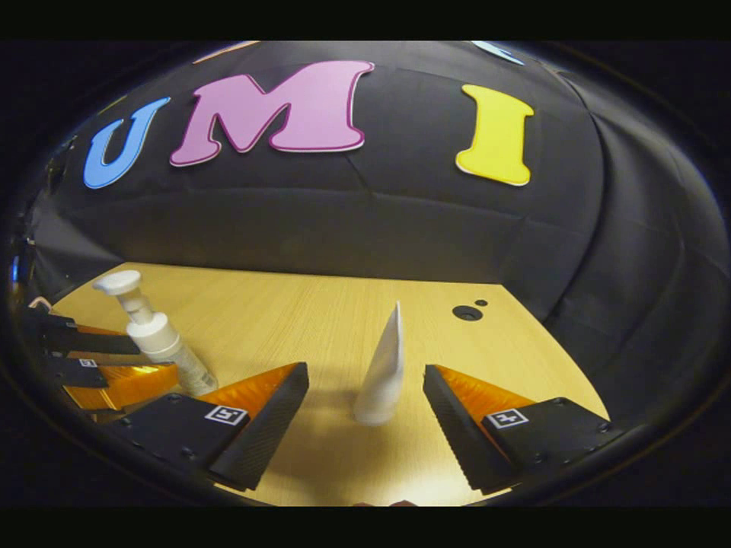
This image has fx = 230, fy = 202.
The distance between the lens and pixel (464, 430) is 6.6 cm.
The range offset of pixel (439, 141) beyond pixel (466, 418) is 27.6 cm.
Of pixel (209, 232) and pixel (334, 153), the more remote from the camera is pixel (209, 232).
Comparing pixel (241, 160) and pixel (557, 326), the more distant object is pixel (557, 326).
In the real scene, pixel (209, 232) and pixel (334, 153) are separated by 35.4 cm, point to point.
